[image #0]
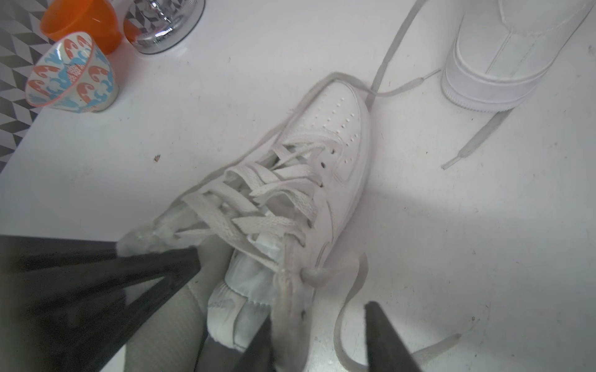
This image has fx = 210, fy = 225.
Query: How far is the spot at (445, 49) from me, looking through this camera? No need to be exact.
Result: About 22 cm.
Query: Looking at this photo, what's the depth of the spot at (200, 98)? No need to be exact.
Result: About 29 cm.
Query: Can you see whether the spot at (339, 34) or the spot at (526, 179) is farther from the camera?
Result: The spot at (339, 34).
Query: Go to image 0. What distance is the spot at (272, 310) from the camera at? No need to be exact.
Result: About 8 cm.
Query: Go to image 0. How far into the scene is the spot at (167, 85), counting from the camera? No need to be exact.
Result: About 31 cm.
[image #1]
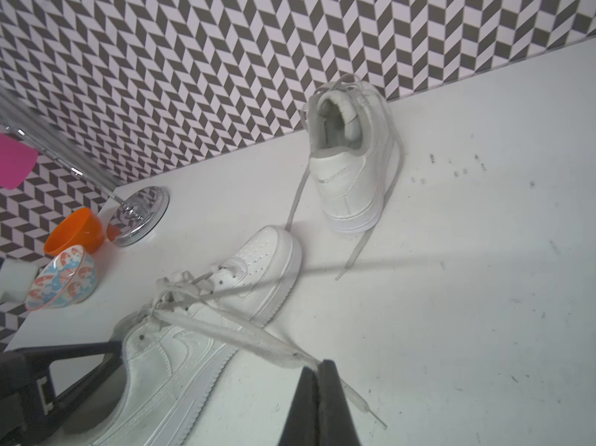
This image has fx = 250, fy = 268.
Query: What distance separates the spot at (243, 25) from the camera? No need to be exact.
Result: About 42 cm.
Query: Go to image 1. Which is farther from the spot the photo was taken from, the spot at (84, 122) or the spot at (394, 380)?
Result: The spot at (84, 122).
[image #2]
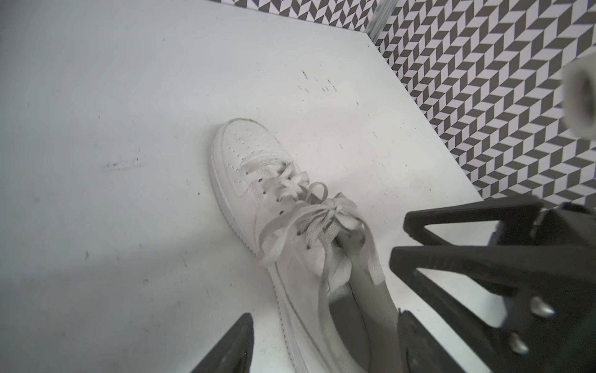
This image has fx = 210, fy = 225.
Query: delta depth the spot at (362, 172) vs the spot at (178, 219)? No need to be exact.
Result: About 15 cm.
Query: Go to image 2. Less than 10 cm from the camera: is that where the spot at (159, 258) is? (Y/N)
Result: N.
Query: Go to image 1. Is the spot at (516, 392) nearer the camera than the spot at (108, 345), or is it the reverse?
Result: The spot at (516, 392).
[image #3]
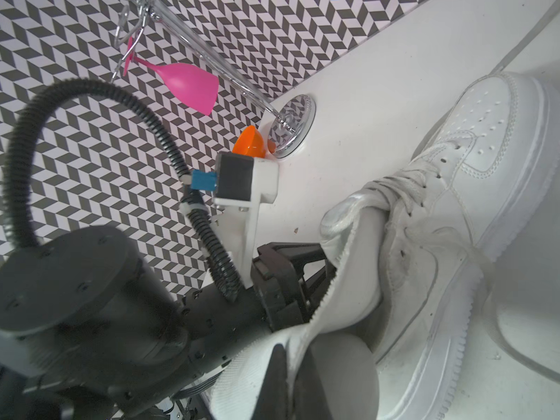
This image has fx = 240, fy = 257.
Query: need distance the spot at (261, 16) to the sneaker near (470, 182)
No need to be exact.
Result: About 55 cm.
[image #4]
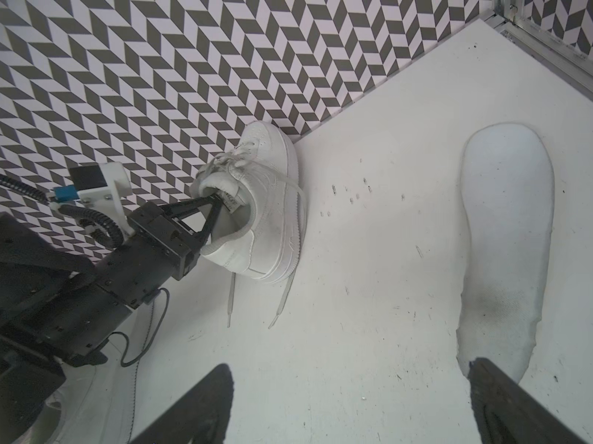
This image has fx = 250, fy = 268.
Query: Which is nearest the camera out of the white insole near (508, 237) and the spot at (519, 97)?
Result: The white insole near (508, 237).
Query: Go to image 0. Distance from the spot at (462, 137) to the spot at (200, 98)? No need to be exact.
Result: About 31 cm.
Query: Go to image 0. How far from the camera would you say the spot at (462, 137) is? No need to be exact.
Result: About 19 cm.
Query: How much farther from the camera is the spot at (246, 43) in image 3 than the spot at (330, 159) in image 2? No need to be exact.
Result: 27 cm.
